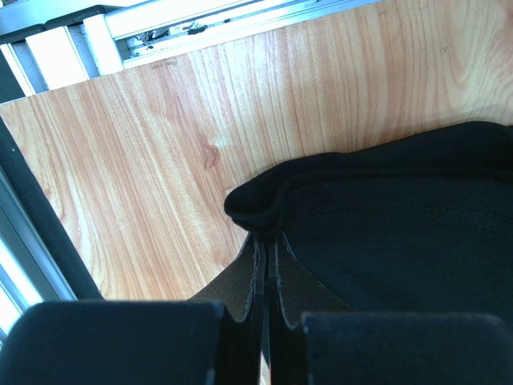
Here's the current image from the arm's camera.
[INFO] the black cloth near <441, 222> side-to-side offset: 70mm to the right
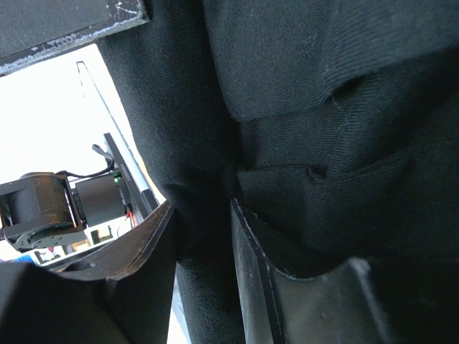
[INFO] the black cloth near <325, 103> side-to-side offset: 33mm to the right
